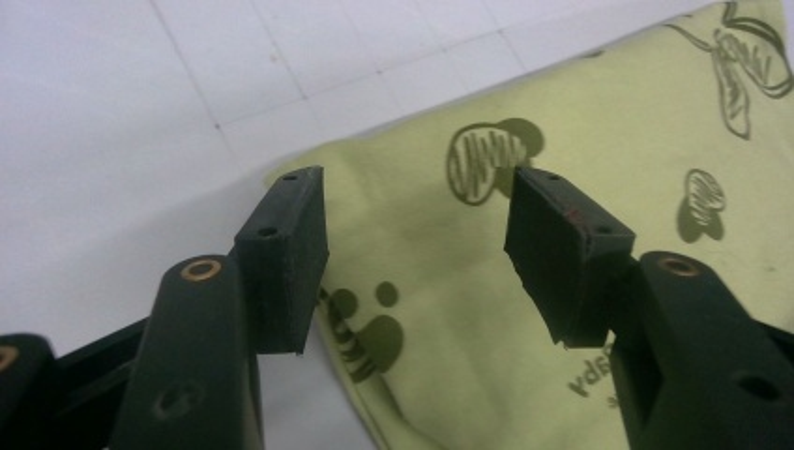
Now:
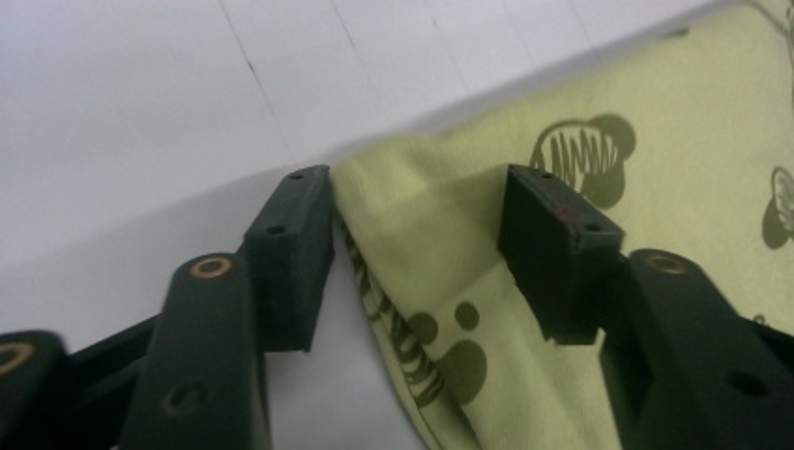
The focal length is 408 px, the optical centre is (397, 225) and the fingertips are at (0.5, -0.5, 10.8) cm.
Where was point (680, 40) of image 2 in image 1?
[593, 59]
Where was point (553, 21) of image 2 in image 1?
[487, 55]
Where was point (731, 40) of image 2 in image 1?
[646, 58]
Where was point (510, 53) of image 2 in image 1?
[446, 85]
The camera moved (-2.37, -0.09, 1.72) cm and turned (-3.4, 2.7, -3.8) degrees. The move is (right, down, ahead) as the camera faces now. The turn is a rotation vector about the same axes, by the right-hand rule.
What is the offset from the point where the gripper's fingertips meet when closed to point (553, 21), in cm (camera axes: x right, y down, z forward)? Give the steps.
Same point in image 1: (487, 55)
Lens distortion: small
Corrected for the turn = (487, 55) rotated by (3.4, -2.7, 3.8) degrees = (481, 34)
Parallax in x = 481 - 553 = -72 px
Pixels from centre = 481 - 397 = 84 px
Depth = (focal length * move right - pixels from centre * move ahead) / parallax = (408 * (-2.37) - 84 * 1.72) / (-72) = (-966.96 - 144.48) / (-72) = -1111.44 / (-72) = 15.4 cm
Right of the camera = (x - centre x) * depth / focal length = (553 - 397) * 15.4 / 408 = 5.9 cm
Down from the camera = (y - centre y) * depth / focal length = (21 - 225) * 15.4 / 408 = -7.7 cm
From the fingertips = (right, down, depth) - fingertips = (5.9, -7.7, 15.4) - (0.5, -0.5, 10.8) = (5.4, -7.2, 4.6) cm
Would closing now pinch that exact spot? no
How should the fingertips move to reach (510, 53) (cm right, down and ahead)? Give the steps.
Same point in image 1: (446, 85)
Lens distortion: small
Corrected for the turn = (446, 85) rotated by (3.4, -2.7, 3.8) degrees = (438, 61)
Parallax in x = 438 - 510 = -72 px
Pixels from centre = 438 - 397 = 41 px
Depth = (focal length * move right - pixels from centre * move ahead) / parallax = (408 * (-2.37) - 41 * 1.72) / (-72) = (-966.96 - 70.52) / (-72) = -1037.48 / (-72) = 14.4 cm
Right of the camera = (x - centre x) * depth / focal length = (510 - 397) * 14.4 / 408 = 4.0 cm
Down from the camera = (y - centre y) * depth / focal length = (53 - 225) * 14.4 / 408 = -6.1 cm
From the fingertips = (right, down, depth) - fingertips = (4.0, -6.1, 14.4) - (0.5, -0.5, 10.8) = (3.5, -5.6, 3.6) cm
Would closing now pinch that exact spot? no
